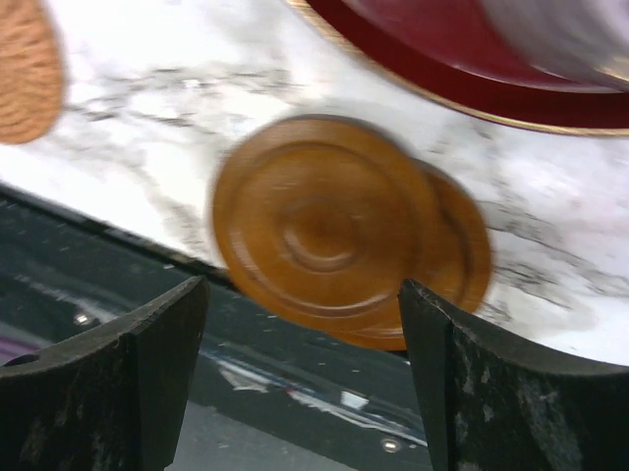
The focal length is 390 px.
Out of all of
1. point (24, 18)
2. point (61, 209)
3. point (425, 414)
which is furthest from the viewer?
point (61, 209)

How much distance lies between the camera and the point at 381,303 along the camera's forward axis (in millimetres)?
191

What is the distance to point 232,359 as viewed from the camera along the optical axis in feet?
0.885

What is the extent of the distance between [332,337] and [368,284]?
0.066 metres

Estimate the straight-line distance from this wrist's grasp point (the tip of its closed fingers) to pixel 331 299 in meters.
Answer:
0.050

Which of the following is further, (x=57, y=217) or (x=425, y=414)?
(x=57, y=217)

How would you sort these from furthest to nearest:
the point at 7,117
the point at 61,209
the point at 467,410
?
the point at 61,209 → the point at 7,117 → the point at 467,410

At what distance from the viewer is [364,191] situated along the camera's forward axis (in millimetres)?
167

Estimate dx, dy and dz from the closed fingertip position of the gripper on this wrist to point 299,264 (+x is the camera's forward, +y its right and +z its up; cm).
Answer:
(4.3, -0.3, 0.6)

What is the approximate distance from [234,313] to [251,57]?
0.153 meters

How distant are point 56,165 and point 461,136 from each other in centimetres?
22.5

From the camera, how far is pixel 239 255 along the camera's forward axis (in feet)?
0.648

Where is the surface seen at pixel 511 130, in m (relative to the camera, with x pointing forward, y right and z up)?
(0.156, 0.079, 0.044)

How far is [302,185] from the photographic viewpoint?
0.172 m

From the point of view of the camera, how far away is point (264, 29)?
0.530ft

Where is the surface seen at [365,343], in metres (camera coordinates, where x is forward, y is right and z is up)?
(0.214, 0.026, -0.059)

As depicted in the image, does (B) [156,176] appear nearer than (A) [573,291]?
No

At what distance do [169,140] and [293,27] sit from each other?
0.282ft

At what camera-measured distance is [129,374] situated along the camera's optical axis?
0.089m

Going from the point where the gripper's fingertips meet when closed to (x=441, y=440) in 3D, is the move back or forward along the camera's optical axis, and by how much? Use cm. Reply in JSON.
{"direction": "back", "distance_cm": 4.8}

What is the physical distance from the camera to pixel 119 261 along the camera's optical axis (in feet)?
0.831

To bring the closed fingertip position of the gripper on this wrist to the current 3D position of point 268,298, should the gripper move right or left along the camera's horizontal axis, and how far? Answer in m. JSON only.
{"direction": "left", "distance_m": 0.020}

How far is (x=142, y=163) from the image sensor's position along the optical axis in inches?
8.26

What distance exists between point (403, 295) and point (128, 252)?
18.7 centimetres

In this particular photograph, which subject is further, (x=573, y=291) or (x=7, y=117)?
(x=7, y=117)

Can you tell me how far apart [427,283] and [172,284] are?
16.2 centimetres

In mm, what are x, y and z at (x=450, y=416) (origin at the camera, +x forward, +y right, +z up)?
(94, 33, -44)
